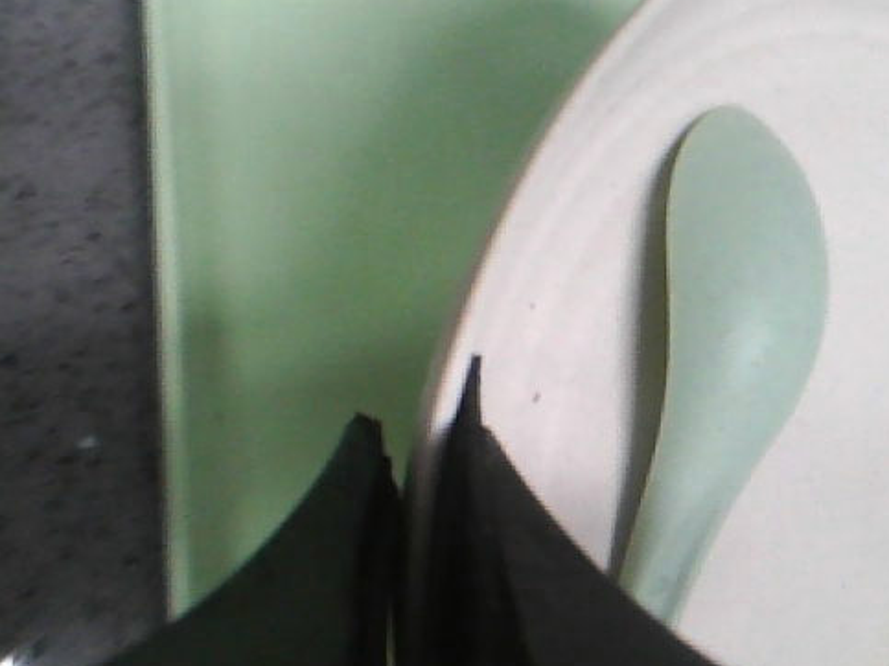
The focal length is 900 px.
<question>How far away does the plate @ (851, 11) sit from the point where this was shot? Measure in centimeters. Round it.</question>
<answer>18 centimeters</answer>
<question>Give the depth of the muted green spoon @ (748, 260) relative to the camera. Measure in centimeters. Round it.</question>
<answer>18 centimeters</answer>
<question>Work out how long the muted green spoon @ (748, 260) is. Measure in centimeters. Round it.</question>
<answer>8 centimeters</answer>
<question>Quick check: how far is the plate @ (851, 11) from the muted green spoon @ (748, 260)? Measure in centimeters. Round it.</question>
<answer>5 centimeters</answer>
